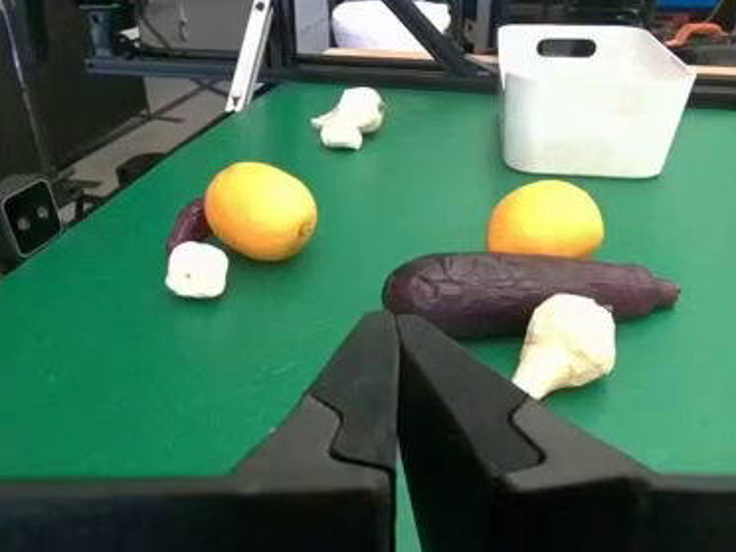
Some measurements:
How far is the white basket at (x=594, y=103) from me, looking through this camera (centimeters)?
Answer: About 47.5 centimeters
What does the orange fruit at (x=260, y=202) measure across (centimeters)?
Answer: About 7.0 centimeters
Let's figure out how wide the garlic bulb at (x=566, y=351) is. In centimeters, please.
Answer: About 3.9 centimeters
